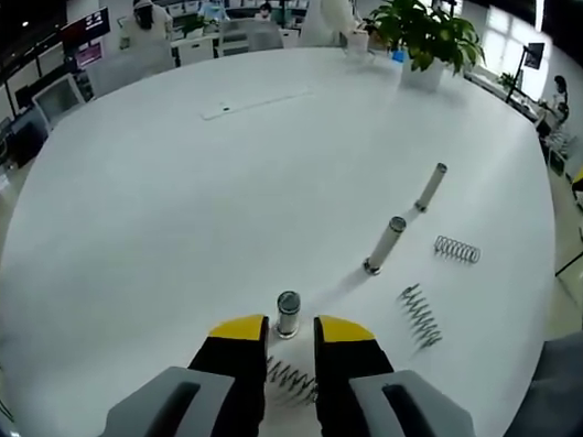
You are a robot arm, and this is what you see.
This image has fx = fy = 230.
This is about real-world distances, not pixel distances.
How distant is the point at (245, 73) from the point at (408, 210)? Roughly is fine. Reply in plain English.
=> The direct distance between the point at (408, 210) and the point at (245, 73) works out to 58 cm.
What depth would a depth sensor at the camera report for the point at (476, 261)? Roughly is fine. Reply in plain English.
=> The depth of the point at (476, 261) is 19 cm.
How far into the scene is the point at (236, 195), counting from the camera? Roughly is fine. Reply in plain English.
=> The range from the camera to the point at (236, 195) is 24 cm.
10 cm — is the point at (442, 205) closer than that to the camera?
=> No.
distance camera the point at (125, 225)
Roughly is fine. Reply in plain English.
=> The point at (125, 225) lies at roughly 20 cm from the camera.
